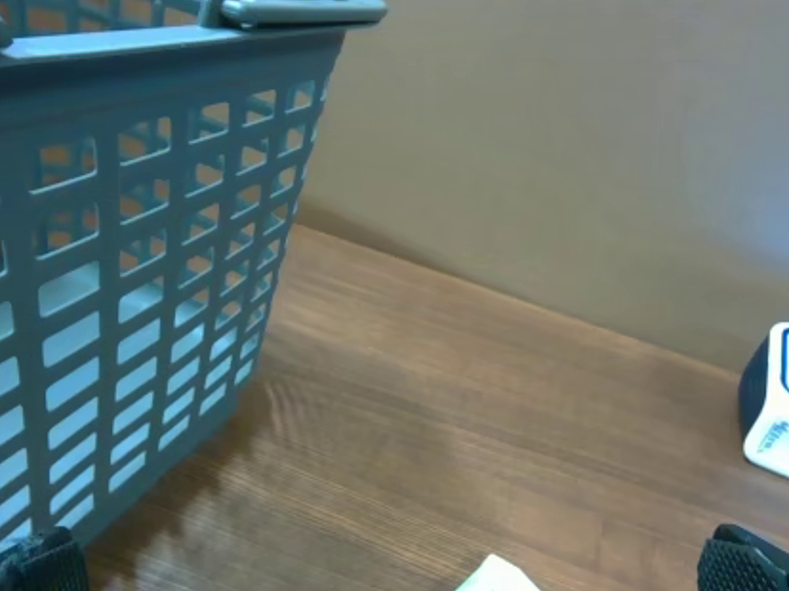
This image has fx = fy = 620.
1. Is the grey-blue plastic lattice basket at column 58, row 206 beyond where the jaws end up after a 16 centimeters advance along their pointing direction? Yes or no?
no
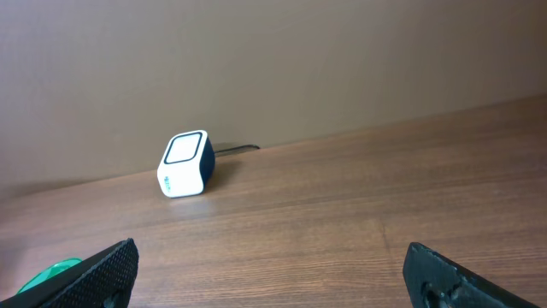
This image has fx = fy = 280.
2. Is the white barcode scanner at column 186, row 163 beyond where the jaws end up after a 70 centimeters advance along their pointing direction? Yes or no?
no
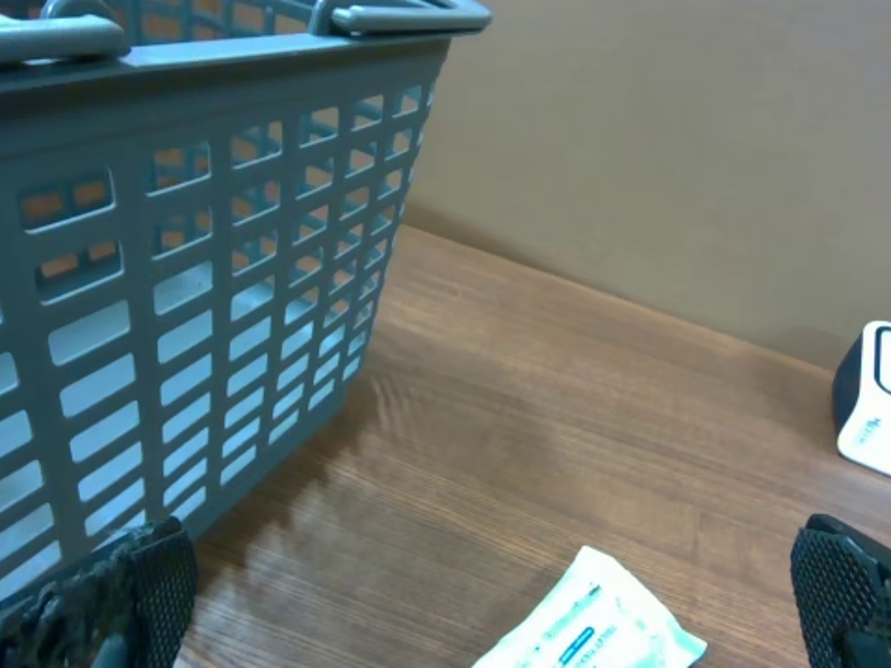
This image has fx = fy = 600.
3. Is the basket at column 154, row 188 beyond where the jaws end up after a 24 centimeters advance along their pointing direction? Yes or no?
no
